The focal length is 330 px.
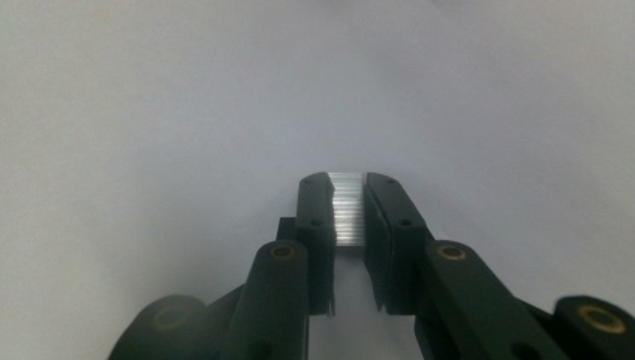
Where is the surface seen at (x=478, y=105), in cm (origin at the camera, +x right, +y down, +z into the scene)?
(6.1, -2.8, 12.3)

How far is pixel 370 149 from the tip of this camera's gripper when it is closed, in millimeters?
22

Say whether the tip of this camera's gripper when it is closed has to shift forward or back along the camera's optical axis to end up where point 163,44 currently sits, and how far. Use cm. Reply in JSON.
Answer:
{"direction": "forward", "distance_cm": 2.0}

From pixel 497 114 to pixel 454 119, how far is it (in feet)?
0.055

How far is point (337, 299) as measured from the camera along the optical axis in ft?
0.361

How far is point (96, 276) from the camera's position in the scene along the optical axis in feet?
0.373

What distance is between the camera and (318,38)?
0.131 m

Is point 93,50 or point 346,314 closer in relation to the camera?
point 346,314

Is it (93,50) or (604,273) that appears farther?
(93,50)

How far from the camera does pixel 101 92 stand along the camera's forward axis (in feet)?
0.422

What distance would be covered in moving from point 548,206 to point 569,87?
4.8 centimetres

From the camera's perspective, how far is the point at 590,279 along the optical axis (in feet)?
0.357

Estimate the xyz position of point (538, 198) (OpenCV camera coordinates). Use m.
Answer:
(0.079, 0.007, 0.115)

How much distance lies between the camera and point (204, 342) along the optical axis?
0.175ft

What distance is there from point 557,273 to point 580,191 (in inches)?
1.22

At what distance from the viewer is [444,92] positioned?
0.125 metres

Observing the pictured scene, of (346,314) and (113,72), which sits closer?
(346,314)

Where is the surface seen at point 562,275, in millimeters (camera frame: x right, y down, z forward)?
(83, 32, 109)

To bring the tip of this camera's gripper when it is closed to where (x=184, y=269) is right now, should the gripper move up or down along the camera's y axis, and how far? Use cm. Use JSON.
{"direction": "down", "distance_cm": 2.5}

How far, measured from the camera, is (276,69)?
129 mm

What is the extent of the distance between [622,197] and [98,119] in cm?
19.6

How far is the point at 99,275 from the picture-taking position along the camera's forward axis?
0.114 meters

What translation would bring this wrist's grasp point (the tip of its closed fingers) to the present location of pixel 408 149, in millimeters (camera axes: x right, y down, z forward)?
(25, -18, 8)

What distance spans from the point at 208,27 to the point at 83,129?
0.209ft

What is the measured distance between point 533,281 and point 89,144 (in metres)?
0.168
